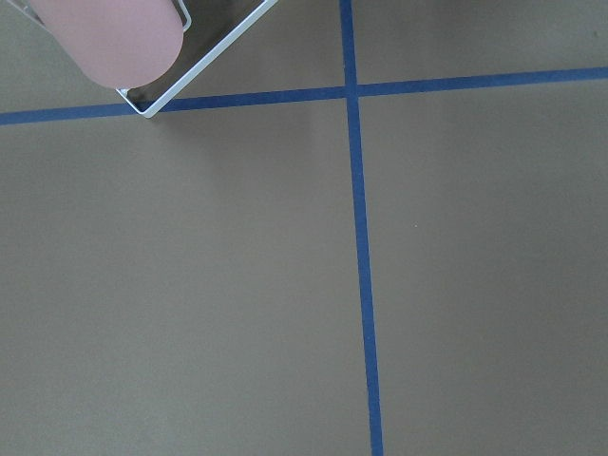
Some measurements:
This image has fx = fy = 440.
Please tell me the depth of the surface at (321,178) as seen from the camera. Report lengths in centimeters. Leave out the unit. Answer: 36.6
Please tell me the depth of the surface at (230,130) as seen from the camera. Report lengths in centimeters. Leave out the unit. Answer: 36.6
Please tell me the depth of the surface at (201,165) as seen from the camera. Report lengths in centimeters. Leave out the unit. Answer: 36.6
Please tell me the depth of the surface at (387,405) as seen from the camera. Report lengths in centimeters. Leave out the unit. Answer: 37.1
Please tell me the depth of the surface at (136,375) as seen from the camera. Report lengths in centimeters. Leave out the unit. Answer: 37.1
